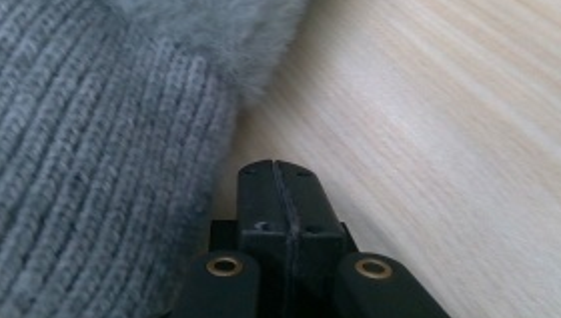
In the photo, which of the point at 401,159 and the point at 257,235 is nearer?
the point at 257,235

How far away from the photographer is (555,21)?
0.133m

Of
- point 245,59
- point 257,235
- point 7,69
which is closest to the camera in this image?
point 257,235

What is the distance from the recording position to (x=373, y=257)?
0.074 m

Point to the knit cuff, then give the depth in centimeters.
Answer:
(7, 125), 9.2 centimeters

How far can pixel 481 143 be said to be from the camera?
0.121 metres

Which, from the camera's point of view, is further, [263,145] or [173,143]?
[263,145]

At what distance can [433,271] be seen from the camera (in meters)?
0.110

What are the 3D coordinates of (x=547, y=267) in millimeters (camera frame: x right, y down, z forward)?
(62, 25, 109)

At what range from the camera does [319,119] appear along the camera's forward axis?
0.129m

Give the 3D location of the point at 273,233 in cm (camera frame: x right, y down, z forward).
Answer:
(-0.1, 1.3, 7.5)

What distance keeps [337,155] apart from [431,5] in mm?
57

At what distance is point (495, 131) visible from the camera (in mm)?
122

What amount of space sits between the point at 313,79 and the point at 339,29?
0.019 meters

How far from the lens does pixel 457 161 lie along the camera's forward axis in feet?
0.394

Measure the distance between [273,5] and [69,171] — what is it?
0.227 ft

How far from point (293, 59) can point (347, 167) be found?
38 mm

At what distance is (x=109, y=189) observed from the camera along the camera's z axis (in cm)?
10.1
